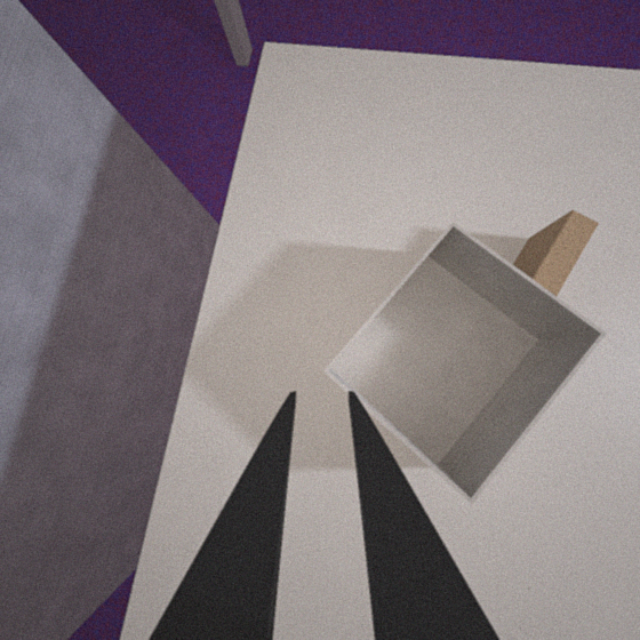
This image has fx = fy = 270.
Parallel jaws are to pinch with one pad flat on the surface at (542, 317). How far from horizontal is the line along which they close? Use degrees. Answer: 0°
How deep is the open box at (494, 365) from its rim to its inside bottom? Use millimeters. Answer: 57 mm
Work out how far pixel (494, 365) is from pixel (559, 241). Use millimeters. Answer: 104 mm
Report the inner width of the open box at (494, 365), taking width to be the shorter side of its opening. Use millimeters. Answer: 117 mm
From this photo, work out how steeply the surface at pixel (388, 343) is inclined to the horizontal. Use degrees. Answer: 0°
